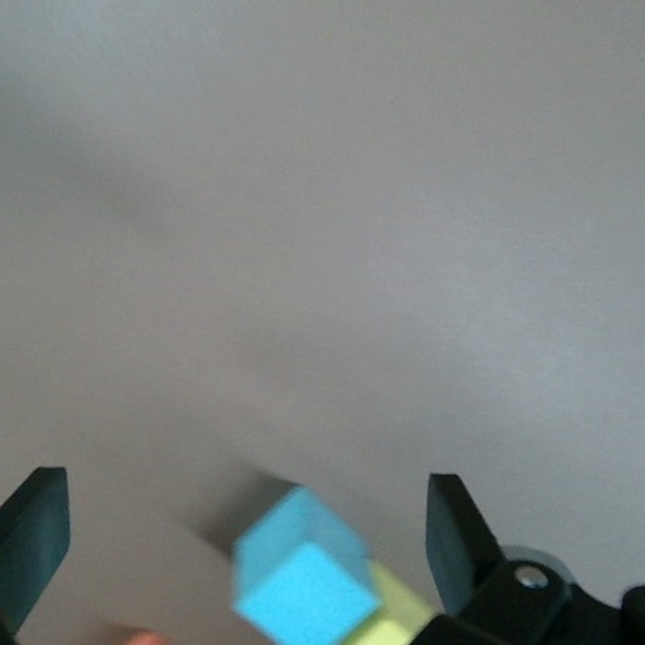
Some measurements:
Q: How far are the pincers' tips from the light blue cube at (305,590)? I need it in millimeters.
A: ~217 mm.
